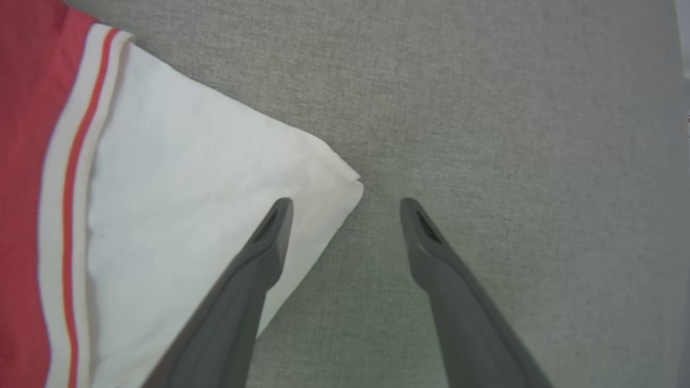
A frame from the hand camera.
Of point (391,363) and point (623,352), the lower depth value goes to point (391,363).
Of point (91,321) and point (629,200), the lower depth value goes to point (91,321).
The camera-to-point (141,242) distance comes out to 11.2 centimetres.
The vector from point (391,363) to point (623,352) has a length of 15.0 centimetres.
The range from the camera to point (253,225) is 11.9 centimetres.
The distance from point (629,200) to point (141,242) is 27.4 centimetres.
